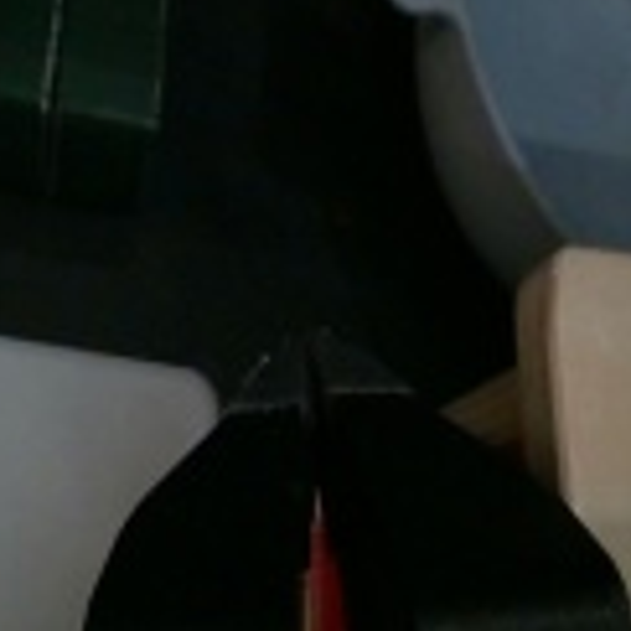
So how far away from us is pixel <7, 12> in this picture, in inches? 7.0 inches
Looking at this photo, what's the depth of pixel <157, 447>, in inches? 8.1 inches
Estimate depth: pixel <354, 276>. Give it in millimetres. 238 millimetres
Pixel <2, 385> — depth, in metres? 0.195 metres
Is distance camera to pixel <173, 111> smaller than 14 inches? yes
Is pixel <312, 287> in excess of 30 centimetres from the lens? no
